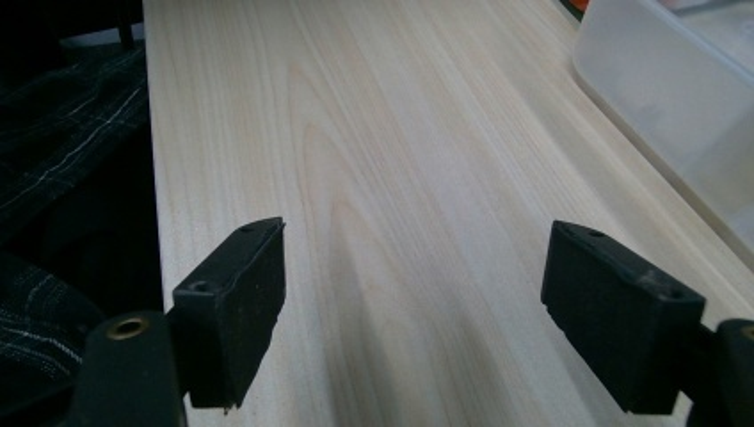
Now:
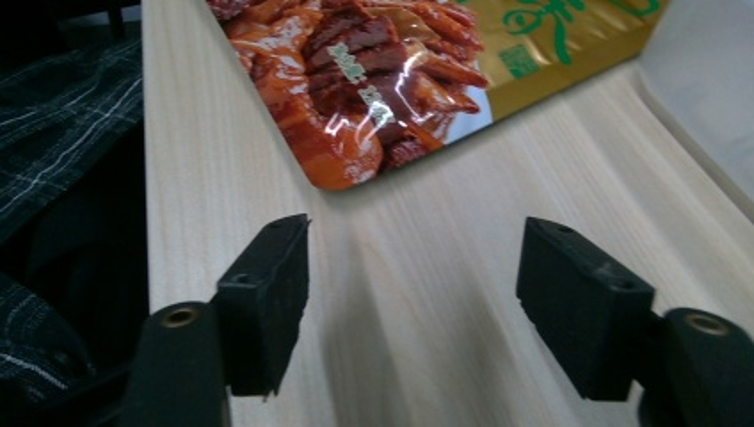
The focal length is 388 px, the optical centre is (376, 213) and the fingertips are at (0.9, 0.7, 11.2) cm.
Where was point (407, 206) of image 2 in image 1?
[388, 197]
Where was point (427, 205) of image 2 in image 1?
[407, 195]
